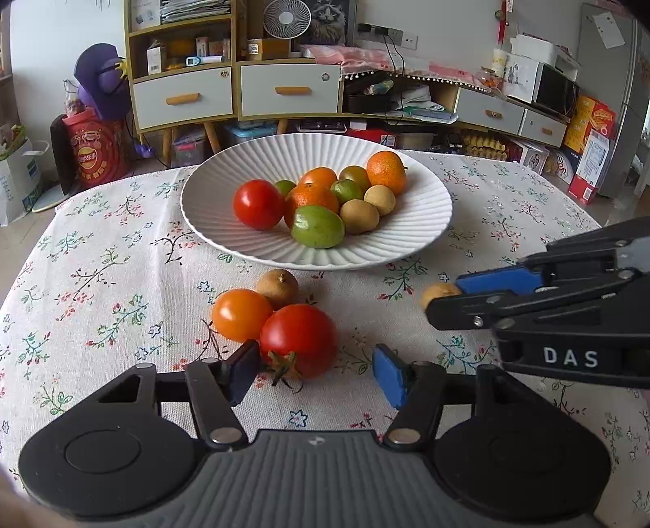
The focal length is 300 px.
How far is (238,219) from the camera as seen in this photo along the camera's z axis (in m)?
0.214

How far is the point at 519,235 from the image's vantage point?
0.260 metres

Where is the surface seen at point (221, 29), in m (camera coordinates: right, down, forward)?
(-0.363, -0.954, 0.826)

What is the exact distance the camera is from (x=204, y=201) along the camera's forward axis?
0.690 ft

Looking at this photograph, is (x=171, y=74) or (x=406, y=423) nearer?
(x=406, y=423)

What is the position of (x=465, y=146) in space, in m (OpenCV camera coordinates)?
(0.719, -0.635, 1.233)

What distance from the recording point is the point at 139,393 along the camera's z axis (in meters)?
0.071

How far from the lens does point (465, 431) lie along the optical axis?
5.5 cm

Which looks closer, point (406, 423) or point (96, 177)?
point (406, 423)

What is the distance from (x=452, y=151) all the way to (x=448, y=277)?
4.020ft

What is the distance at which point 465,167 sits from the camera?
376mm

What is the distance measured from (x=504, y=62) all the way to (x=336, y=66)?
103.5cm

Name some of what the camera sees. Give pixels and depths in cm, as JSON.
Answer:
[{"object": "red bucket", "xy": [96, 152], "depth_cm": 87.9}, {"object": "red tomato", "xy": [299, 339], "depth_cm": 13.5}, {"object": "orange tomato", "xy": [242, 315], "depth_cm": 15.3}, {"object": "table", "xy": [102, 264], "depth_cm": 20.4}, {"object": "white ribbed plate", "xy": [406, 244], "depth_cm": 17.6}, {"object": "brown longan", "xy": [278, 286], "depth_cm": 17.0}]

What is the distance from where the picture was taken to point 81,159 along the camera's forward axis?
0.870 m

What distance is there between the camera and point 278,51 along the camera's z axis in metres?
0.844

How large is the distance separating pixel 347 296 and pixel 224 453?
5.80 inches

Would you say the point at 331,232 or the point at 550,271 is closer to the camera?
the point at 550,271

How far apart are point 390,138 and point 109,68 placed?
3.794 feet
